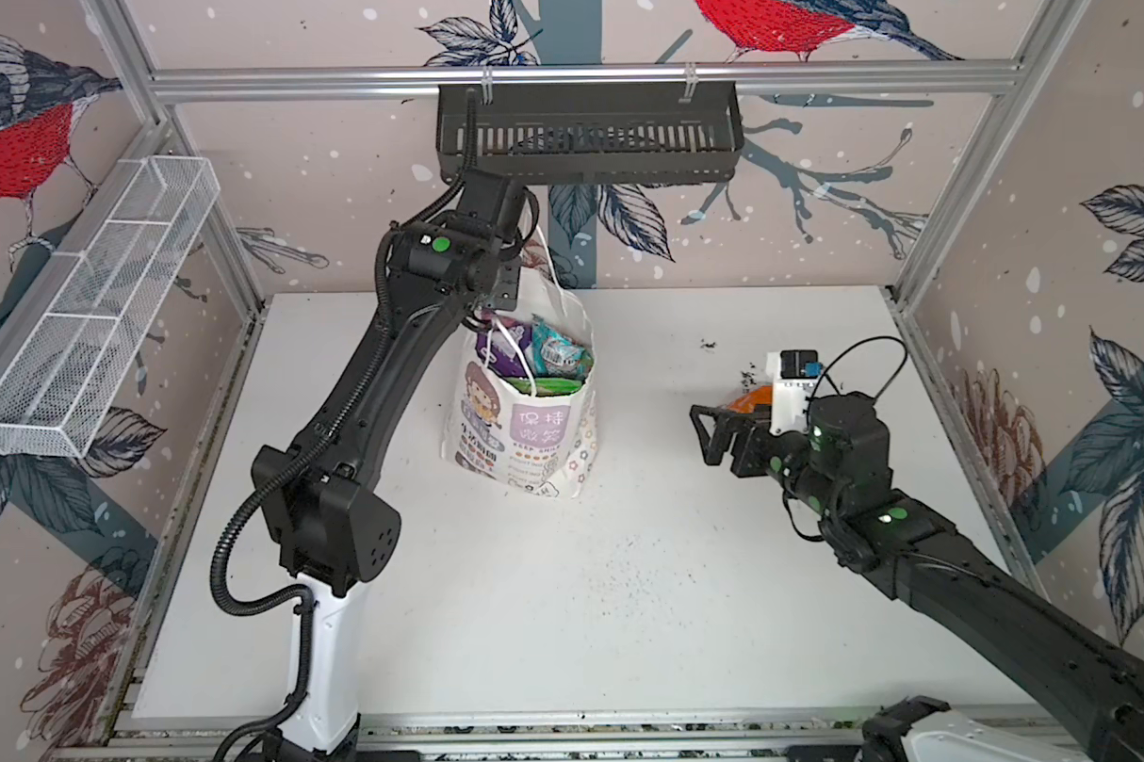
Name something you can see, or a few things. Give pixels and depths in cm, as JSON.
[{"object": "white printed paper bag", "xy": [541, 445], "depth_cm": 84.5}]
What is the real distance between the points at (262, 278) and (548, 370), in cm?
63.2
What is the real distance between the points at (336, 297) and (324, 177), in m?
0.23
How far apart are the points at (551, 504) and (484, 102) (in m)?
0.57
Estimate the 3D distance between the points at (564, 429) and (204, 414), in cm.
65.9
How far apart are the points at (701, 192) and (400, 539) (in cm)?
77.6
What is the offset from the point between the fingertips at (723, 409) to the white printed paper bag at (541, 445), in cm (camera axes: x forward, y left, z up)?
1.4, 22.1, -4.6
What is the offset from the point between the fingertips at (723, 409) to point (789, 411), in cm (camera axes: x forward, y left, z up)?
-10.2, -4.4, 0.6
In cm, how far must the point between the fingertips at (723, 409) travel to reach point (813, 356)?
14.3
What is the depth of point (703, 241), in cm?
119.9
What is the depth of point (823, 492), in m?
0.66
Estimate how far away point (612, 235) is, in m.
1.18
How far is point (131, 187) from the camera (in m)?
0.87
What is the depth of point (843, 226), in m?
1.17
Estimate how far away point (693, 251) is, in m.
1.21
